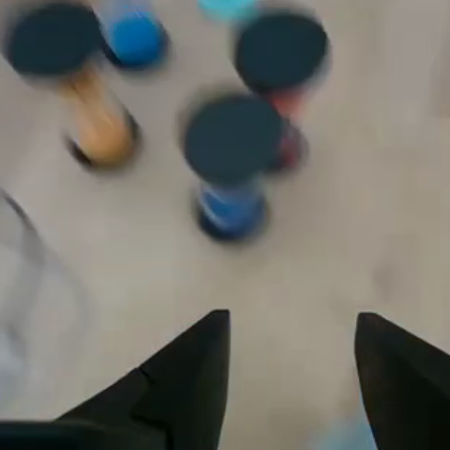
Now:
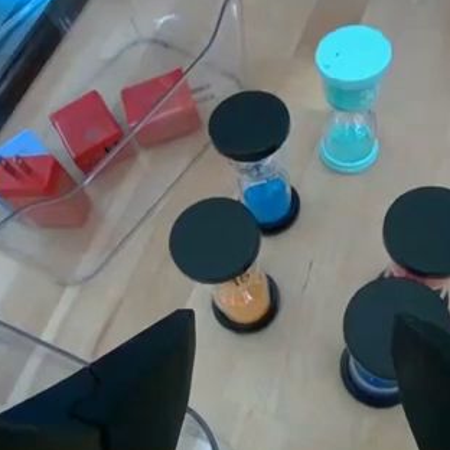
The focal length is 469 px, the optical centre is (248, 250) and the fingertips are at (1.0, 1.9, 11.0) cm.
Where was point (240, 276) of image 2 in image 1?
[82, 84]
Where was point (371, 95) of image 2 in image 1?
out of view
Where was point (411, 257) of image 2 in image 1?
[257, 71]
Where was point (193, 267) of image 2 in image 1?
[30, 64]
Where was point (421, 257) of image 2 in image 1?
[266, 70]
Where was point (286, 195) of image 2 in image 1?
[151, 29]
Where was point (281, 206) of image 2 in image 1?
[145, 40]
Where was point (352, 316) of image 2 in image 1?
[194, 135]
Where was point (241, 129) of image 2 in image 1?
out of view
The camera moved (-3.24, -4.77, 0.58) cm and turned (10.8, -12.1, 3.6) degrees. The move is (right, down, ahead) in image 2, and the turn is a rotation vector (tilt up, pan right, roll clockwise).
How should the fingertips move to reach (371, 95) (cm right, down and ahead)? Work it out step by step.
Match in image 1: out of view, so can't triangulate
Depth by eye ≈ 28.4 cm
Right of the camera = (x − centre x) × depth ÷ focal length = (371 − 248) × 28.4 ÷ 469 = 7.4 cm
Down from the camera = (y − centre y) × depth ÷ focal length = (95 − 250) × 28.4 ÷ 469 = -9.4 cm
From the fingertips = (right, down, depth) − fingertips = (7.4, -9.4, 28.4) − (1.0, 1.9, 11.0) = (6.4, -11.3, 17.4) cm
Would the fingertips close on that exact spot? no
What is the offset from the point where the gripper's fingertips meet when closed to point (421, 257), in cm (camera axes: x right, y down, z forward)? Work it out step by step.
Match in image 1: (266, 70)
Lens distortion: small
Without the rotation = (266, 70) rotated by (-10.8, 12.1, -3.6) degrees = (356, 159)
Shift in y = 159 − 257 = -98 px
Pixels from centre = 159 − 250 = -91 px
Depth = (focal length × move down − pixels from centre × move ahead) ÷ shift = (469 × (-4.77) − (-91) × 0.58) ÷ (-98) = (-2237.13 − (-52.78)) ÷ (-98) = -2184.35 ÷ (-98) = 22.3 cm
Right of the camera = (x − centre x) × depth ÷ focal length = (421 − 248) × 22.3 ÷ 469 = 8.2 cm
Down from the camera = (y − centre y) × depth ÷ focal length = (257 − 250) × 22.3 ÷ 469 = 0.3 cm
From the fingertips = (right, down, depth) − fingertips = (8.2, 0.3, 22.3) − (1.0, 1.9, 11.0) = (7.2, -1.6, 11.3) cm
Would the fingertips close on that exact spot? no
